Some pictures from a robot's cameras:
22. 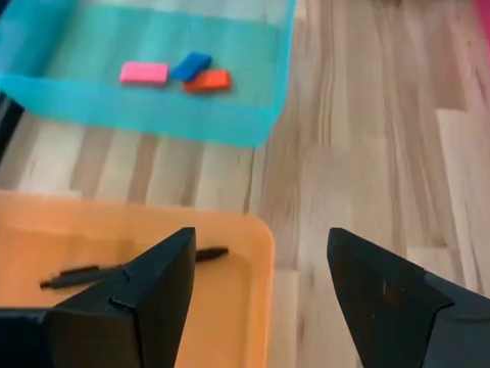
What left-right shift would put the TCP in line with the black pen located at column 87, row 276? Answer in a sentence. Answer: Seen from the wrist camera, the black pen located at column 87, row 276 is offset from the fingertips by 0.129 metres left.
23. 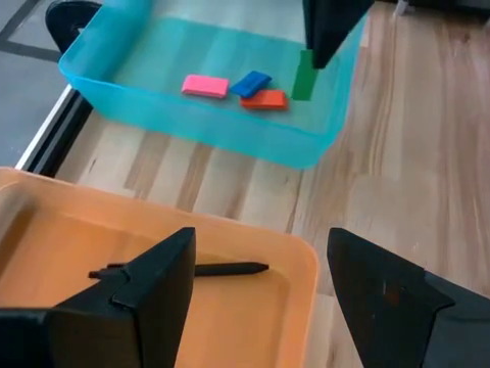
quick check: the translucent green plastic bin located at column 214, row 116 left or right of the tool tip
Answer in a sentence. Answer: To line up with the translucent green plastic bin located at column 214, row 116, the gripper must shift left.
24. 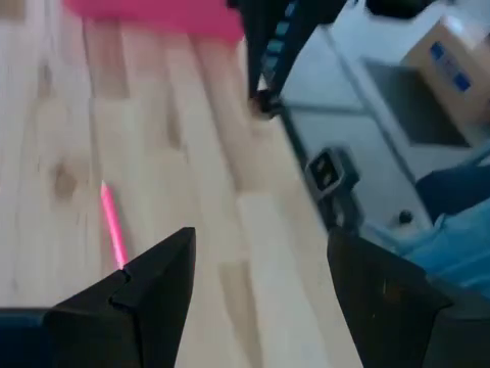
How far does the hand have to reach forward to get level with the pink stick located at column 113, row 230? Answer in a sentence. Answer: Moving straight along its axis, the tool tip reaches the level of the pink stick located at column 113, row 230 after 0.149 metres.
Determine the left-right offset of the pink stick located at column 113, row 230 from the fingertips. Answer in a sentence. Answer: Compared with the fingertips, the pink stick located at column 113, row 230 sits off to the side by 0.114 metres left.
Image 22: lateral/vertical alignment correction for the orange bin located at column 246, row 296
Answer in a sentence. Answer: To aim the arm at the orange bin located at column 246, row 296, jog it 0.004 metres left and 0.112 metres down.
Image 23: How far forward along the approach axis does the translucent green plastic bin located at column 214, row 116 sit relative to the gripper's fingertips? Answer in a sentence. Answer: The gripper's remaining advance to be level with the translucent green plastic bin located at column 214, row 116 is 0.193 metres.
